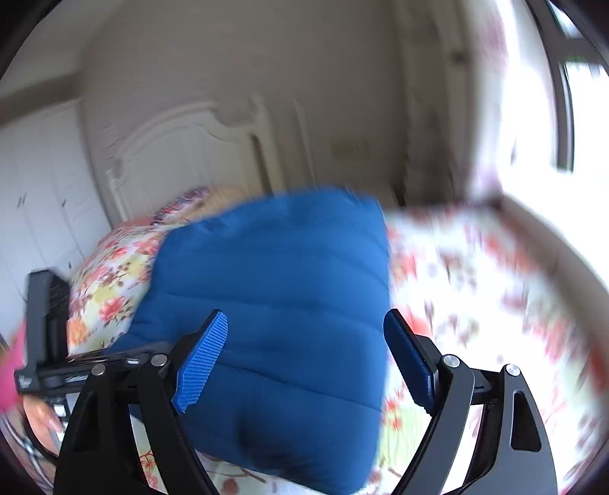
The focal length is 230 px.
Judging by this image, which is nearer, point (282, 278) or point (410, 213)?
point (282, 278)

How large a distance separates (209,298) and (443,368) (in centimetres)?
15.4

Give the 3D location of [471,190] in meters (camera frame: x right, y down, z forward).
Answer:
(0.329, -0.121, 0.373)

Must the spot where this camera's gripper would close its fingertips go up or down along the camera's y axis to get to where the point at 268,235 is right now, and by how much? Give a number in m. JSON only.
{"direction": "up", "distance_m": 0.052}

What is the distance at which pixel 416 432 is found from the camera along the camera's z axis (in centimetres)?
13.1

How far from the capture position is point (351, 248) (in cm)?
19.3

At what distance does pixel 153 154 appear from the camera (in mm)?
1193

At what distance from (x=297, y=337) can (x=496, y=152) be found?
18.45 inches

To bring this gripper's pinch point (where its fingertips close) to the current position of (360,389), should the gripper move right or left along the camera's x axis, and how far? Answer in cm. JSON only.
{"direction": "right", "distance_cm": 2.8}

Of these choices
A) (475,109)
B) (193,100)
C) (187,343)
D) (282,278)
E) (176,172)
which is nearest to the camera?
(187,343)

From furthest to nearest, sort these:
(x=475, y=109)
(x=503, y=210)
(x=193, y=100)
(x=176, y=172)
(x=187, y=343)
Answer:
(x=176, y=172) > (x=193, y=100) > (x=503, y=210) > (x=475, y=109) > (x=187, y=343)

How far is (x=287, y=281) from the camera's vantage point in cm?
16.3

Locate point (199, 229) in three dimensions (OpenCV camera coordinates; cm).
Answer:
(-12.0, -2.5, 24.3)

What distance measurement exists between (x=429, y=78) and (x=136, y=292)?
102.4 cm

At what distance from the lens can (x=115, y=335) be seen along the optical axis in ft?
0.933

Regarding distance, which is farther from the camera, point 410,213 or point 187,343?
point 410,213

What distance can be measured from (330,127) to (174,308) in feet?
3.489

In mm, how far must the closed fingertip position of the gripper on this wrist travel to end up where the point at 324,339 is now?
16

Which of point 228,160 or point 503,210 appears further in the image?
point 228,160

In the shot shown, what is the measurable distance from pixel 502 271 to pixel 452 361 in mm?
292

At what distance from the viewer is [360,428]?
94mm

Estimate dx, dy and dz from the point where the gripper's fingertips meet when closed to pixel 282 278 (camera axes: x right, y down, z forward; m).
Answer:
(-0.018, -0.017, 0.037)

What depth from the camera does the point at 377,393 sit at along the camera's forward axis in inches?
4.35

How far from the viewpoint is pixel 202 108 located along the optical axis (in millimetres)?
1005

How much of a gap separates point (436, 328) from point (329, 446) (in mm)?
181

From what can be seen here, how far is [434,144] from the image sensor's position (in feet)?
2.147

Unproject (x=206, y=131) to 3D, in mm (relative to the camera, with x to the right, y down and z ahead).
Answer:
(-541, -652, 1074)
